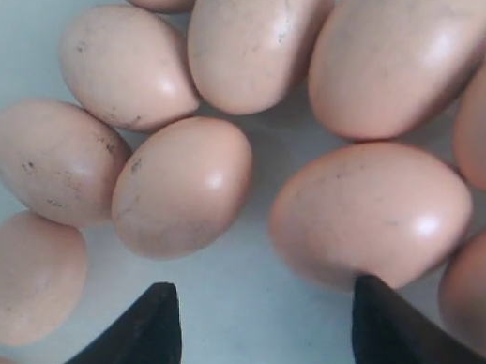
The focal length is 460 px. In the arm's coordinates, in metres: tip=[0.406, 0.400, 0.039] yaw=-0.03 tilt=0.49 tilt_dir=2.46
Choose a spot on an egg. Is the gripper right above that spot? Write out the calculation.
Egg: at (370, 212)
Where the gripper would land: (321, 266)
Offset right in the picture ≈ 0.024 m
Offset up in the picture ≈ 0.028 m
Picture right, in the arm's axes = (cos(yaw), sin(yaw)) = (cos(-0.03), sin(-0.03)) = (1.000, -0.030)
Picture up, in the arm's axes = (-sin(yaw), cos(yaw)) = (0.030, 1.000)
Move = offset right × picture right + offset up × picture up = 0.024 × (1.000, -0.030) + 0.028 × (0.030, 1.000) = (0.025, 0.027) m
Target = tip + move = (0.406, 0.400) + (0.025, 0.027) = (0.431, 0.427) m
Length of the move = √(0.025² + 0.027²) = 0.037 m
Lined up (within 0.02 m)? 0.037 ≥ 0.02, so no
